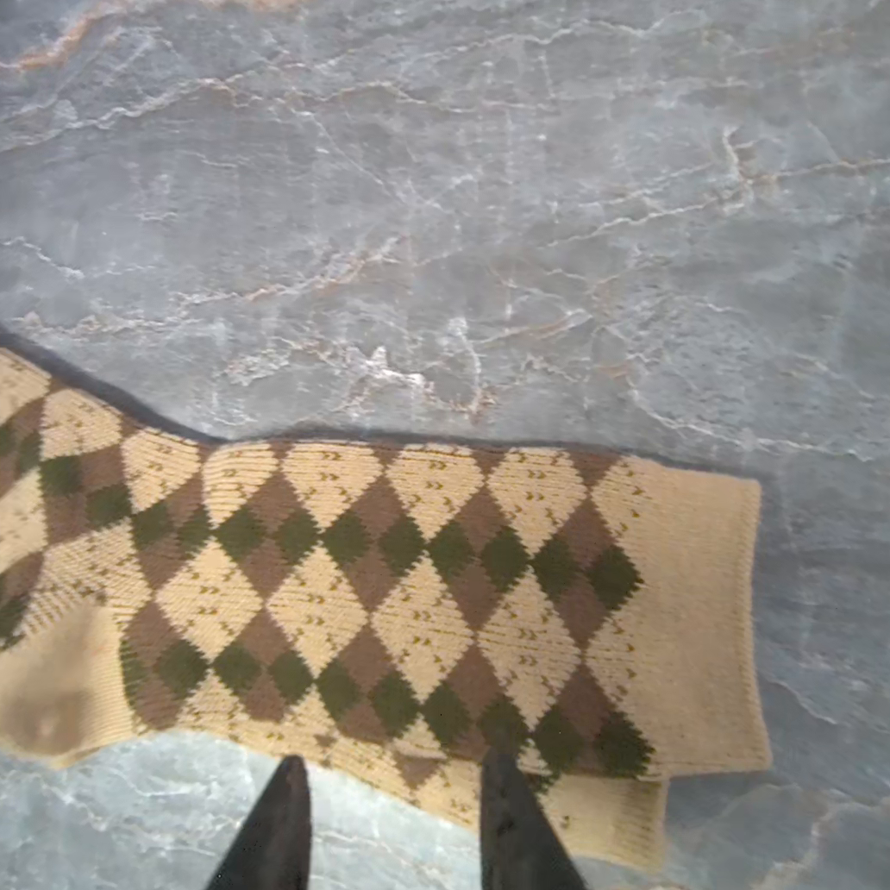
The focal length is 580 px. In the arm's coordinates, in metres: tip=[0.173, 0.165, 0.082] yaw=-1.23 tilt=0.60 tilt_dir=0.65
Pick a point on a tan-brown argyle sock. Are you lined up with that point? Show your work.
Tan-brown argyle sock: at (382, 612)
Where the gripper would land if lowered vertically: (441, 687)
Gap right in the picture ~ -0.017 m
Gap up in the picture ~ 0.018 m
Picture right, in the arm's axes = (cos(yaw), sin(yaw)) = (cos(-1.23), sin(-1.23)) = (0.334, -0.942)
Picture up, in the arm's axes = (-sin(yaw), cos(yaw)) = (0.942, 0.334)
Move = gap right * picture right + gap up * picture up = -0.017 * (0.334, -0.942) + 0.018 * (0.942, 0.334) = (0.011, 0.022) m
New position = tip + move = (0.173, 0.165) + (0.011, 0.022) = (0.184, 0.187) m
Distance to move = sqrt(0.011**2 + 0.022**2) = 0.025 m
Lined up (within 0.02 m)? 0.025 >= 0.02, so no
